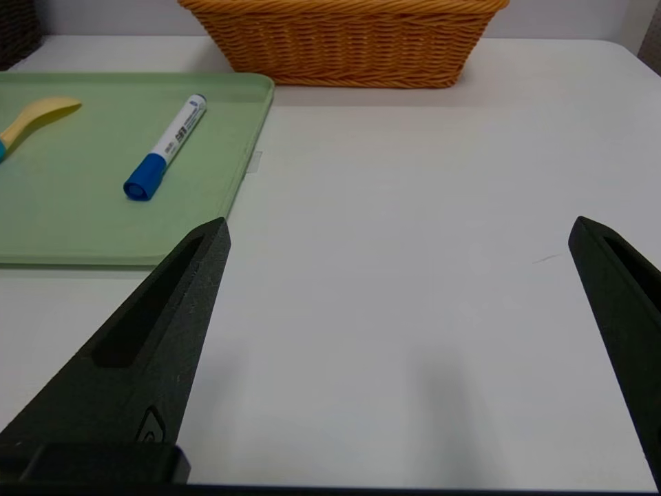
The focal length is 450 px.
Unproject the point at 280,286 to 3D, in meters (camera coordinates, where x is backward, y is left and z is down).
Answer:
(-0.254, 0.028, 0.022)

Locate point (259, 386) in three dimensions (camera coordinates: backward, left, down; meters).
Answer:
(-0.208, 0.032, 0.064)

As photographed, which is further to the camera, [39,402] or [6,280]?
[6,280]

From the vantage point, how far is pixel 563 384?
0.653 feet

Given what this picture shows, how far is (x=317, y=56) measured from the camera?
0.428 meters

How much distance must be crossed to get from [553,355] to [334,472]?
11.8 cm

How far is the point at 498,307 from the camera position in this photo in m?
0.235

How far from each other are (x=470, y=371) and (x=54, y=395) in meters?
0.180

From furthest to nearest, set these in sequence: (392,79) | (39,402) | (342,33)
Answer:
(392,79) > (342,33) > (39,402)

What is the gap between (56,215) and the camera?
0.308 metres

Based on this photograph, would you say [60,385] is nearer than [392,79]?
Yes

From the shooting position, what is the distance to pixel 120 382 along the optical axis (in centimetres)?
7.0

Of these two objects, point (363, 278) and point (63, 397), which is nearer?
point (63, 397)

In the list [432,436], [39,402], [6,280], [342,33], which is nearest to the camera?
[39,402]

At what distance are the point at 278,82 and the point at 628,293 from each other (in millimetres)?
433

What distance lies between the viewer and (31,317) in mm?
244

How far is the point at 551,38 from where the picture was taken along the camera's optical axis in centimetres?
55.2

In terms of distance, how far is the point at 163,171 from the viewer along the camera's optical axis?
0.331 m

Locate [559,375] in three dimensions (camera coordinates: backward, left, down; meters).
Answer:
(-0.203, -0.108, 0.060)

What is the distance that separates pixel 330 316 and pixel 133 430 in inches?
6.71

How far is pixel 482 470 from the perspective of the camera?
17.4 cm

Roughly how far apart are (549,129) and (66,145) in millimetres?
407

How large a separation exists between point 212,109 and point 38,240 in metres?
0.193
